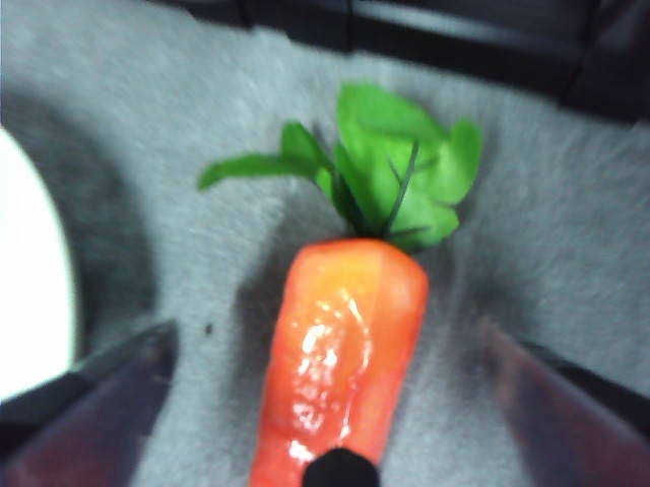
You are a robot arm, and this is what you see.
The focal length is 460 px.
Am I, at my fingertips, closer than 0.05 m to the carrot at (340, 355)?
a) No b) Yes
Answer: b) Yes
